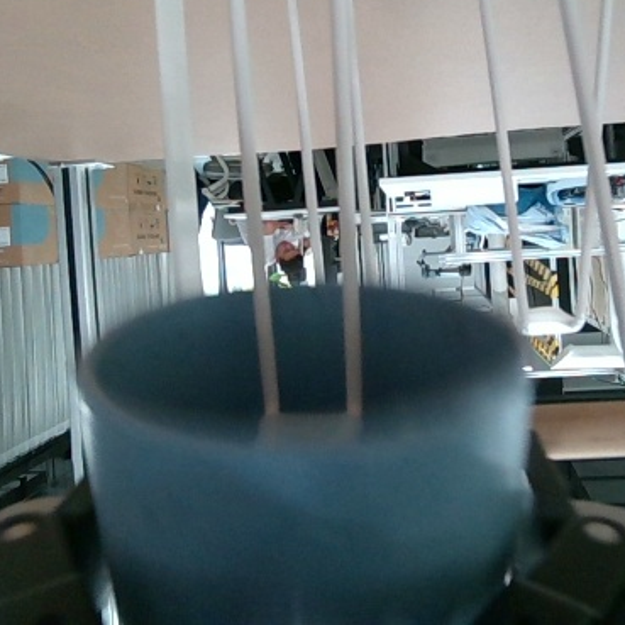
- From the camera, how far is the cup? (in cm) Roughly is fine. Reply in plain English.
- Looks like 8 cm.
